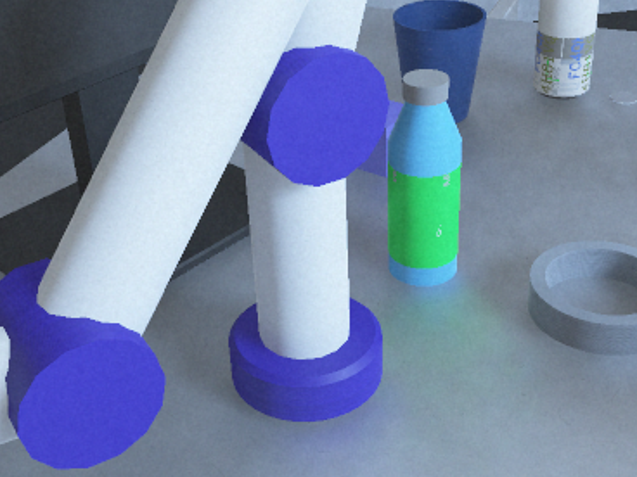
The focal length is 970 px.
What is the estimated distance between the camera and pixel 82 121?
0.715m

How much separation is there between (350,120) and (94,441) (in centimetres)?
20.2

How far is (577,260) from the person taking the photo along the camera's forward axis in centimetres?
69.1

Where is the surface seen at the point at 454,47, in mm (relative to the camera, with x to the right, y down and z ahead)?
(119, -168, 856)

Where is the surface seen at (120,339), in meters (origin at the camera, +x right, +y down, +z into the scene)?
(-0.090, 0.046, 0.442)

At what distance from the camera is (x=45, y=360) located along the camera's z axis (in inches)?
16.93

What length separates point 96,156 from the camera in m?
0.733

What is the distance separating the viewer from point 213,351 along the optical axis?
64.4cm

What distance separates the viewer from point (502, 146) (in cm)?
87.0

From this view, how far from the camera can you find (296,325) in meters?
0.567

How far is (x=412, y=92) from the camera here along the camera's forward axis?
2.066ft

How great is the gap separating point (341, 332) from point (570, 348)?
0.156m
